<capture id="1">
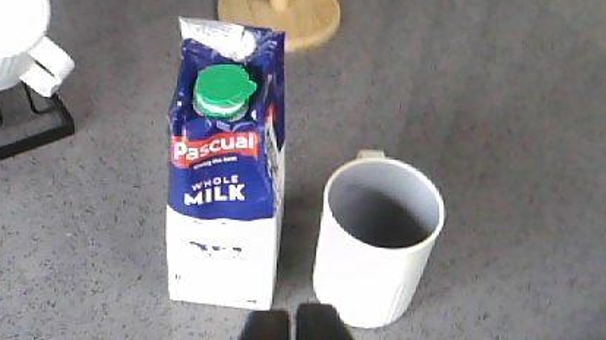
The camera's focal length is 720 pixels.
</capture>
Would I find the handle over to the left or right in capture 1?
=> left
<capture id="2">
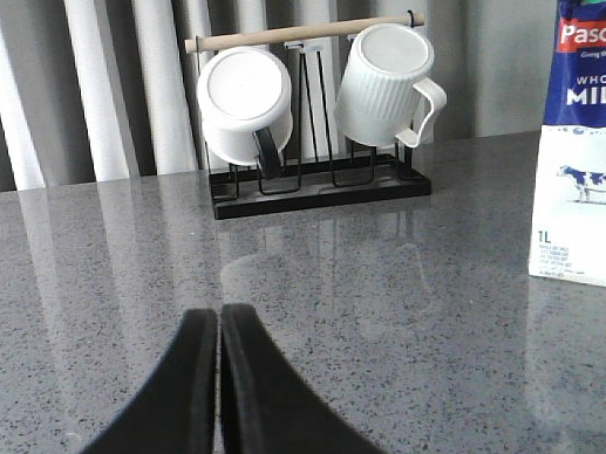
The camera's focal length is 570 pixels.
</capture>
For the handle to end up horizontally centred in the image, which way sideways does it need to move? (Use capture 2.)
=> left
